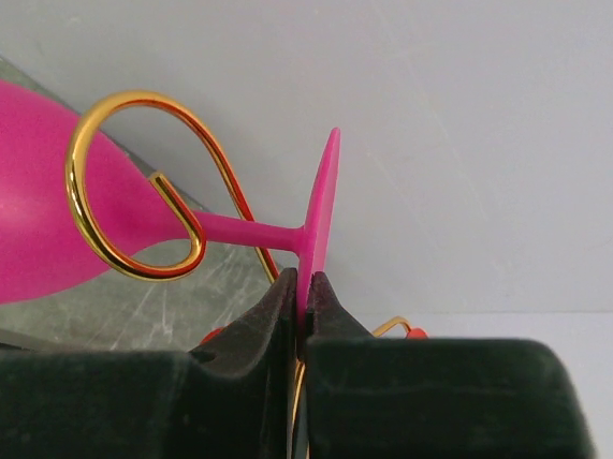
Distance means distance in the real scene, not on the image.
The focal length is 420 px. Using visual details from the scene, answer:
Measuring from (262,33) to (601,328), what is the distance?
1.470 ft

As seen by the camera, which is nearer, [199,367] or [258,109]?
[199,367]

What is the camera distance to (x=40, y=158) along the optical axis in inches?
4.79

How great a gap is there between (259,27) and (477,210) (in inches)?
9.57

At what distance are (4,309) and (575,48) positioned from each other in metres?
0.43

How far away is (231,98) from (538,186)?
256 millimetres

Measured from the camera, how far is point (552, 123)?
280 mm

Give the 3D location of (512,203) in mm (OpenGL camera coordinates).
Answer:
(179, 23, -358)

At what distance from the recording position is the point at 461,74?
0.27 metres

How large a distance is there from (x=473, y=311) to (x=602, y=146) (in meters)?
0.29

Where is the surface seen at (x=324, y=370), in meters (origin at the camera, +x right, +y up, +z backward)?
(0.001, -0.011, -0.033)

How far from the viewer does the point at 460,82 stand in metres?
0.27

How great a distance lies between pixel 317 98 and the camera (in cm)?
31.3

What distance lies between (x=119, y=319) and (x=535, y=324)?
44.8 cm

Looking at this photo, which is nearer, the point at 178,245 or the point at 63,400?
the point at 63,400

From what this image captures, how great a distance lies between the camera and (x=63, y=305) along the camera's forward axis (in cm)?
36.3

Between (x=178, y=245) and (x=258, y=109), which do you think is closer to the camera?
(x=258, y=109)

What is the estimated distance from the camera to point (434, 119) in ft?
1.00

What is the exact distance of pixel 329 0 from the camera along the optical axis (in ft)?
0.80

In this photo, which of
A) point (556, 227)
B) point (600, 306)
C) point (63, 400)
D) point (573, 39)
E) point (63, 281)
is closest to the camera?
point (63, 400)

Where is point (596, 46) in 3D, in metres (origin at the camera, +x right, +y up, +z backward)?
(0.163, 0.103, -0.228)

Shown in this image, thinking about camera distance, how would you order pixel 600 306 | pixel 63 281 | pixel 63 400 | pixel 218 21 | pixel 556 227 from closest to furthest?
pixel 63 400
pixel 63 281
pixel 218 21
pixel 556 227
pixel 600 306

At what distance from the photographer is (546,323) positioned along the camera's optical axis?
1.544 feet
